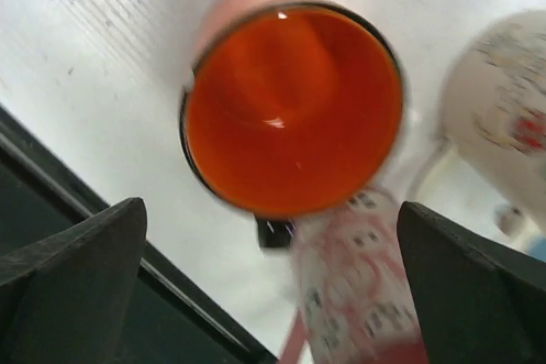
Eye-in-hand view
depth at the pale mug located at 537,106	7 inches
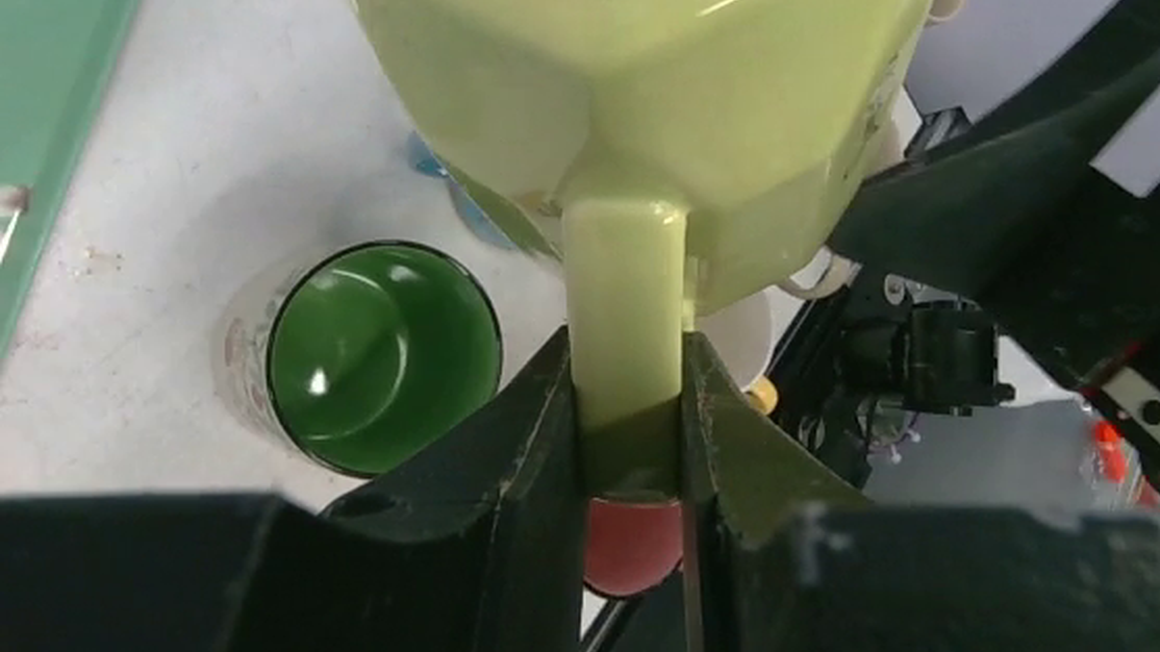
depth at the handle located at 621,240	4 inches
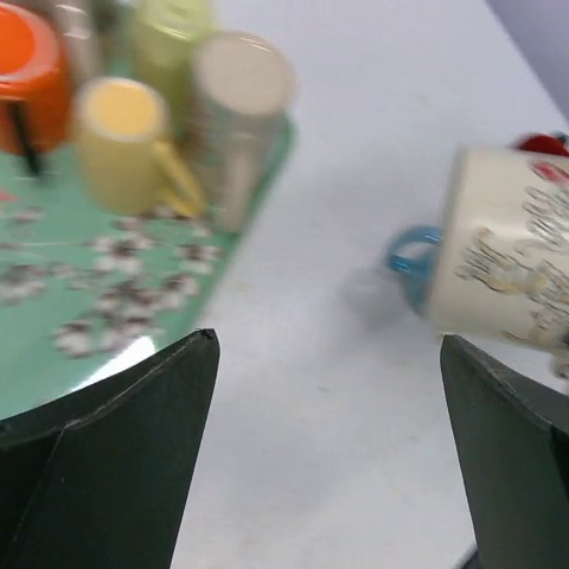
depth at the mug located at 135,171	14 inches
